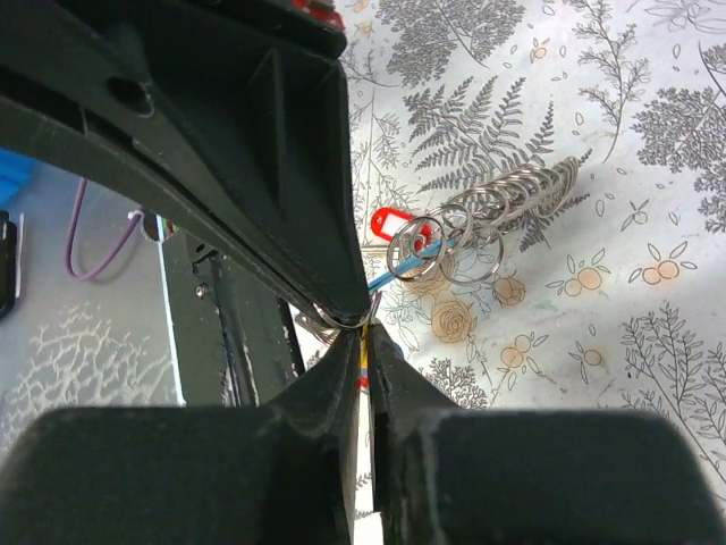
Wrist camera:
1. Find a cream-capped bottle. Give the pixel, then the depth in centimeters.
Not in this picture.
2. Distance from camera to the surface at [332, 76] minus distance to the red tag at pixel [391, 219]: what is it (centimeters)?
-17.6
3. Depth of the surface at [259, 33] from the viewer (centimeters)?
11.7
